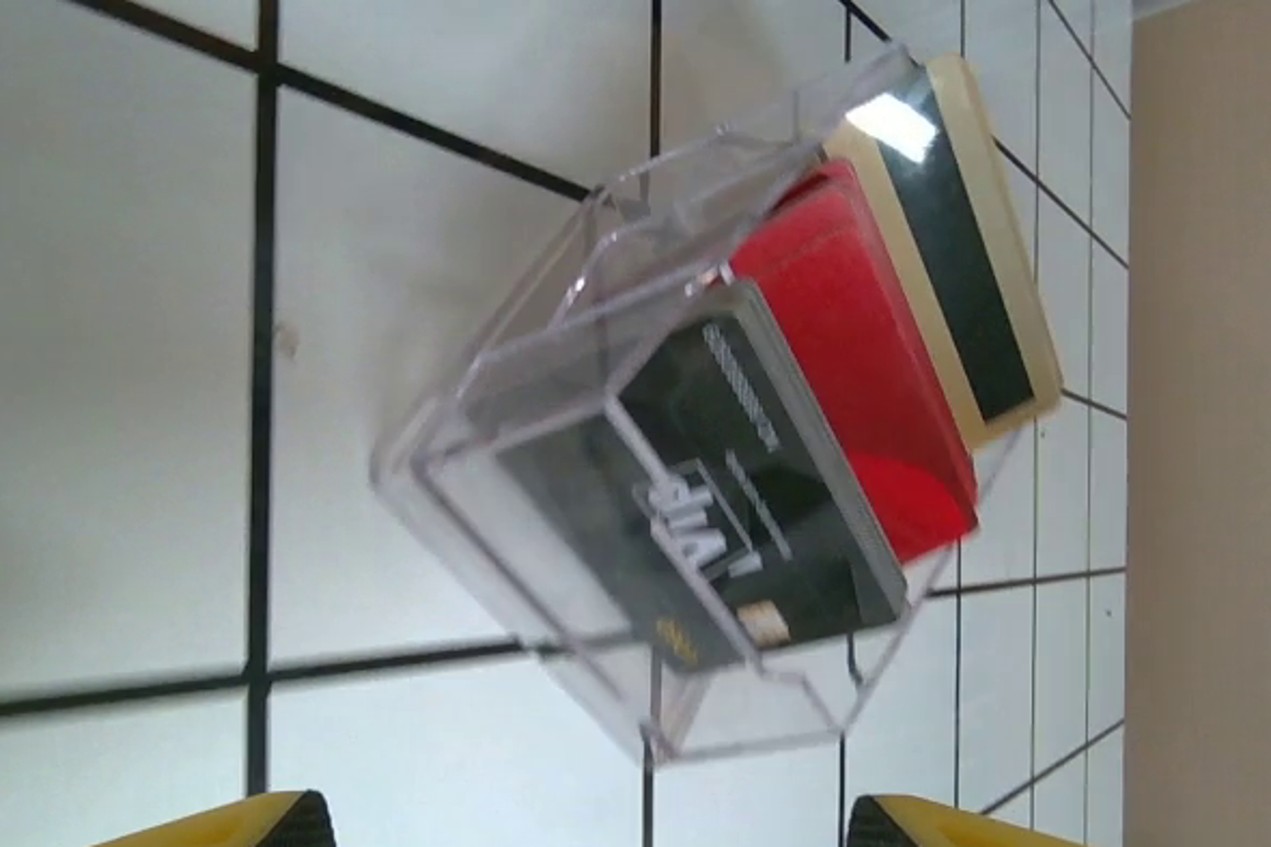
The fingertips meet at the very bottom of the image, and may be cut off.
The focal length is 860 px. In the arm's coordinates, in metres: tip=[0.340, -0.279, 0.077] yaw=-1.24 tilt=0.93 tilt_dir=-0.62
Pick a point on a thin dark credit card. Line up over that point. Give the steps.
Thin dark credit card: at (761, 507)
Going straight down, the gripper lands at: (279, 734)
Offset right in the image ≈ 0.074 m
Offset up in the image ≈ 0.038 m
Image right, in the arm's axes = (cos(yaw), sin(yaw)) = (cos(-1.24), sin(-1.24)) = (0.325, -0.946)
Image up, in the arm's axes = (-sin(yaw), cos(yaw)) = (0.946, 0.325)
Move = offset right * image right + offset up * image up = 0.074 * (0.325, -0.946) + 0.038 * (0.946, 0.325) = (0.060, -0.058) m
New position = tip + move = (0.340, -0.279) + (0.060, -0.058) = (0.400, -0.337) m
Distance to move = sqrt(0.060^2 + (-0.058)^2) = 0.083 m
Lined up before the move (within 0.02 m)? 0.083 >= 0.02, so no
